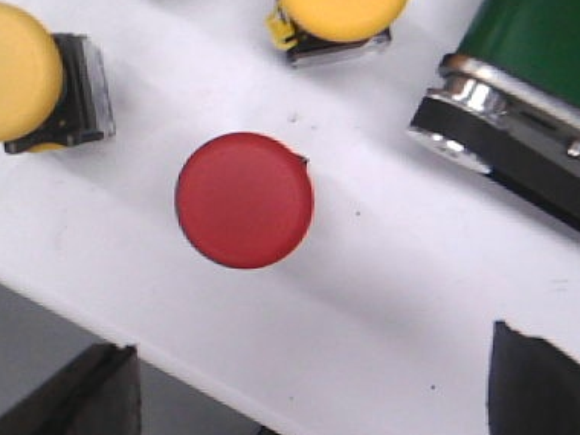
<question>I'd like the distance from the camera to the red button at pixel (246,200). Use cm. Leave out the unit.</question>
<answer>20.7</answer>
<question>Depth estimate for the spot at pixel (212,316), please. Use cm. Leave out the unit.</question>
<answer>28.2</answer>
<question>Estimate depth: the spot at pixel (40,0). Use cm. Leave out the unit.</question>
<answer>27.7</answer>
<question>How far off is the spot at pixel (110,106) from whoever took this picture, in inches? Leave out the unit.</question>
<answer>10.9</answer>
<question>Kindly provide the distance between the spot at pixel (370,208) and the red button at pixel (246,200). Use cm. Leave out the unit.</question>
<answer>8.5</answer>
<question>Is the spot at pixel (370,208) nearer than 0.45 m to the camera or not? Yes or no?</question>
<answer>Yes.</answer>
